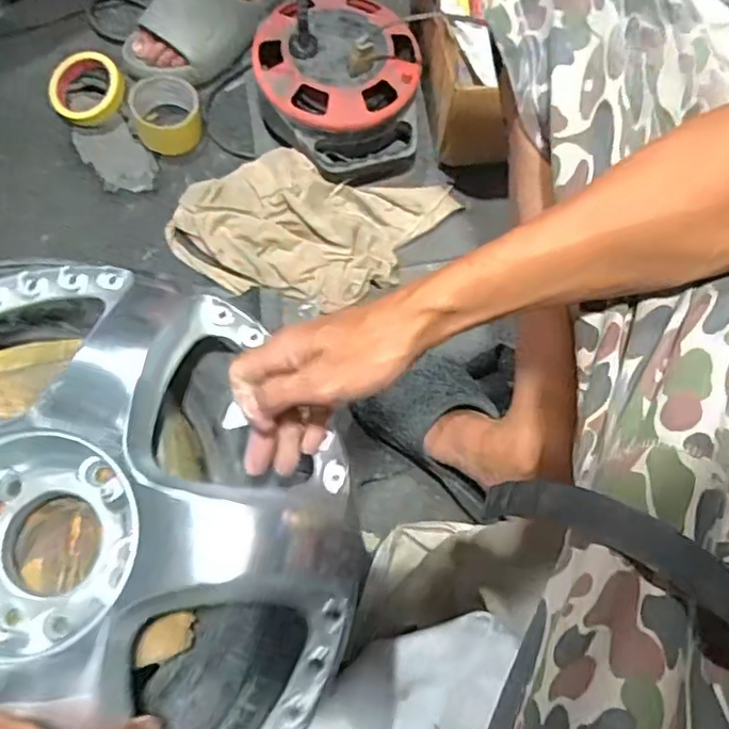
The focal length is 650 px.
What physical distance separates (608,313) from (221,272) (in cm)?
49.5

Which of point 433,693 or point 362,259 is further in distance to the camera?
point 362,259

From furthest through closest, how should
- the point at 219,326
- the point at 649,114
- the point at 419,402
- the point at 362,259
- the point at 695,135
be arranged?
the point at 362,259
the point at 419,402
the point at 219,326
the point at 649,114
the point at 695,135

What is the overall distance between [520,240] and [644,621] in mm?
208

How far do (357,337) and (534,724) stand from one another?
221 mm

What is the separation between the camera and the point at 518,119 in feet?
1.606

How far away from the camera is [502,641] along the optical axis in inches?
21.64

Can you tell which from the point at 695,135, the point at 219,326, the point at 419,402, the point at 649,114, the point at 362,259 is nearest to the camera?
the point at 695,135

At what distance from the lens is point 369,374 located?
1.295 ft

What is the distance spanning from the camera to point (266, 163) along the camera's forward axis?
0.793 meters

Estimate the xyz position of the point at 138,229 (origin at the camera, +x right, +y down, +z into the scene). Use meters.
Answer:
(-0.284, -0.169, 0.818)

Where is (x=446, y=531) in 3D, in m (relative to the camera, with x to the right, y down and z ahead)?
(0.085, 0.174, 0.682)

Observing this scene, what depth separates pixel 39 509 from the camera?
1.645 ft

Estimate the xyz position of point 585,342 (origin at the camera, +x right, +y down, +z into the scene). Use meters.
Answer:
(0.144, -0.014, 0.425)

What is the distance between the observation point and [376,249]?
2.544 ft

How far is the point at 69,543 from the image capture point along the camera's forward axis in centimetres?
49.5

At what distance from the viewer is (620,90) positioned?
0.421m

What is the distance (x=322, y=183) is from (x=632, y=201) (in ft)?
1.624

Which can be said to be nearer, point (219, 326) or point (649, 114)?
point (649, 114)

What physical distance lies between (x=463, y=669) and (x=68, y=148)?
78.4cm

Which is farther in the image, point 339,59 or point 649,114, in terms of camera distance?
point 339,59

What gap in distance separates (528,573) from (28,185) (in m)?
0.755

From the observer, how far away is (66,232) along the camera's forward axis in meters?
0.801
